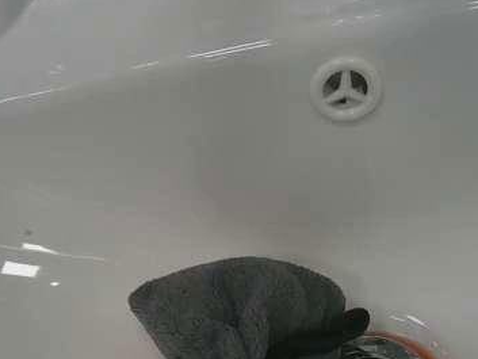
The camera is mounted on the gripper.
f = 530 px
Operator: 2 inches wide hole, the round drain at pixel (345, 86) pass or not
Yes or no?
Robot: Yes
